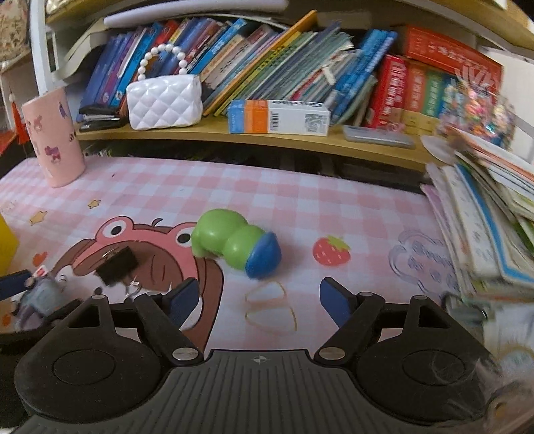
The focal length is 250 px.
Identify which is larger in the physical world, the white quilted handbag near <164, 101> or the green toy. white quilted handbag
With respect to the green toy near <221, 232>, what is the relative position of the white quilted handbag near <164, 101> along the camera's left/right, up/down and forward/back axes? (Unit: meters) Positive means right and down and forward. (-0.116, -0.195, 0.137)
